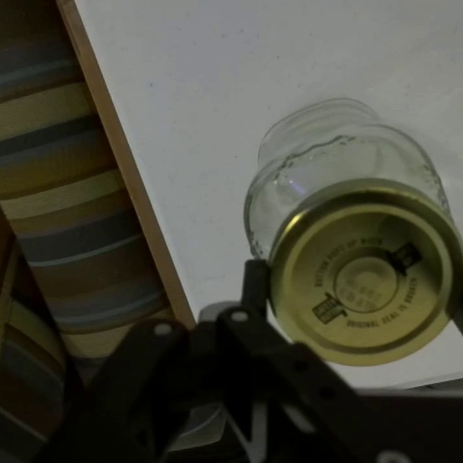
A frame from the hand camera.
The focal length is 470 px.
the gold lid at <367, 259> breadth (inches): 2.5
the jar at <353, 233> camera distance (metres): 0.154
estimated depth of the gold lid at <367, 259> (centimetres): 15.6
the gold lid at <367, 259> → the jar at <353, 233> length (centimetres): 1.0
